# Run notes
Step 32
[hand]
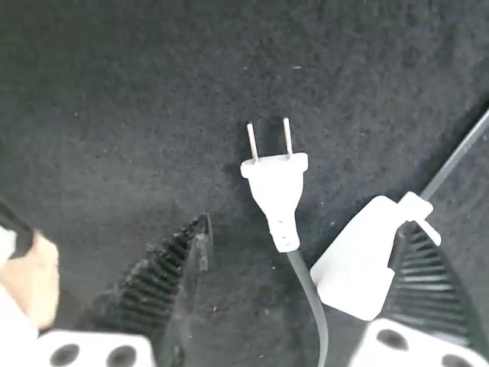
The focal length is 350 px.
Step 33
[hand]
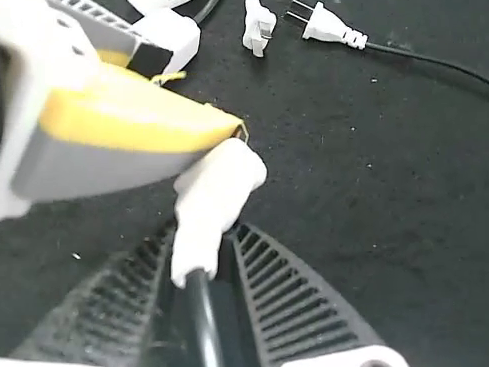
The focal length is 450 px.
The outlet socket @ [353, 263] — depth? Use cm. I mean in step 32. The camera is separated from the outlet socket @ [353, 263] by 15.8 cm.
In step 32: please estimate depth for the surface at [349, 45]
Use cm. The surface at [349, 45] appears at a camera distance of 12.1 cm.
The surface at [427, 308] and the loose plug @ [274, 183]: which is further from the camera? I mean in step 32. In terms of distance to the camera, between the surface at [427, 308] and the loose plug @ [274, 183] the larger belongs to the loose plug @ [274, 183].
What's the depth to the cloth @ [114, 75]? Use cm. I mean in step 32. The cloth @ [114, 75] lies at roughly 11.7 cm from the camera.
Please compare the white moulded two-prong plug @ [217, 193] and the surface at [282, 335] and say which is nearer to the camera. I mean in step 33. Comparing the white moulded two-prong plug @ [217, 193] and the surface at [282, 335], the smaller distance from the camera belongs to the surface at [282, 335].
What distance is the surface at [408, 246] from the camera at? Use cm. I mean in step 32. The surface at [408, 246] lies at roughly 10.3 cm from the camera.
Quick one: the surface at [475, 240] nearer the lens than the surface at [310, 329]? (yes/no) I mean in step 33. No
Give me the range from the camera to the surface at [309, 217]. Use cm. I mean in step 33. Relative to the camera, the surface at [309, 217] sits at a depth of 22.7 cm.
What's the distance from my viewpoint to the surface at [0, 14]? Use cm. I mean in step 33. The photo places the surface at [0, 14] at a depth of 6.8 cm.
